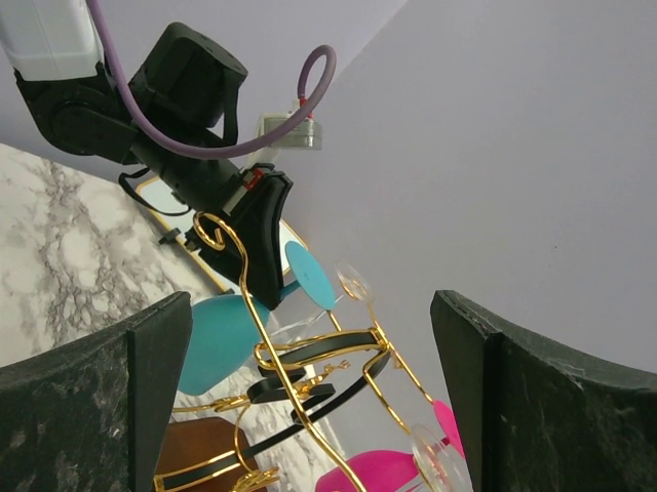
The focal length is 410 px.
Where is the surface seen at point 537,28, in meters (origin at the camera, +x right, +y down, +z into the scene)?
(0.357, -0.380, 0.689)

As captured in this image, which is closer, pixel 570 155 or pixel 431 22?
pixel 570 155

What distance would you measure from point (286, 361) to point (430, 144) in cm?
59.6

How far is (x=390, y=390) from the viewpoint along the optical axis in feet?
2.321

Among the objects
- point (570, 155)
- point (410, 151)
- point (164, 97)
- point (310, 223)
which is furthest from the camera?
point (310, 223)

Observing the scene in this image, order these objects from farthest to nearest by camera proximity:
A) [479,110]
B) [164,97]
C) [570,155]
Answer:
[479,110]
[570,155]
[164,97]

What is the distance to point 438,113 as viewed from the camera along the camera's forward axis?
758 mm

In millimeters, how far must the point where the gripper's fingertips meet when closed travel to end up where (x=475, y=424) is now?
68

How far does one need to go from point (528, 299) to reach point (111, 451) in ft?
2.115

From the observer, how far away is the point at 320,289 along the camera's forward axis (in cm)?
37.9

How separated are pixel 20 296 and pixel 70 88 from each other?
0.930ft

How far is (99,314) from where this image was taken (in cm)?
51.4

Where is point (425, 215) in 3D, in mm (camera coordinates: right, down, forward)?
(173, -59, 737)

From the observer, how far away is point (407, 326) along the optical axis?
0.716 metres

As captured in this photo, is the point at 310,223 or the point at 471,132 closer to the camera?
the point at 471,132

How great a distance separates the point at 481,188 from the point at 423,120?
181mm

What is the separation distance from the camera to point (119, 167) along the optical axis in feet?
2.496

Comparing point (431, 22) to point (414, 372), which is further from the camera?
point (431, 22)

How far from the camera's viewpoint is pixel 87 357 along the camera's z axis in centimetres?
8.6

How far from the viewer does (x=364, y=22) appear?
0.821 metres

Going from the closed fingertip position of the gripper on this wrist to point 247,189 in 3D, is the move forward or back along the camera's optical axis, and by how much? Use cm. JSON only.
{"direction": "forward", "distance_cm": 19.6}

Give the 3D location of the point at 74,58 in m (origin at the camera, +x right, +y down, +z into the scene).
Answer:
(-0.178, -0.132, 0.278)

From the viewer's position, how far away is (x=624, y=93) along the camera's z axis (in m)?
0.604

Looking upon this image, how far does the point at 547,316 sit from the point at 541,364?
609 millimetres

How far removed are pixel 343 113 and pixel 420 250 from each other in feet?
1.164

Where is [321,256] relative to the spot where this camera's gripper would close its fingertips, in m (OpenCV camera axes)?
(-0.011, 0.000, 0.686)

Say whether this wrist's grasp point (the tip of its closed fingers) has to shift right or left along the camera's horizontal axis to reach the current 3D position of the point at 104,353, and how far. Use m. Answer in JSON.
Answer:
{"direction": "left", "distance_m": 0.044}
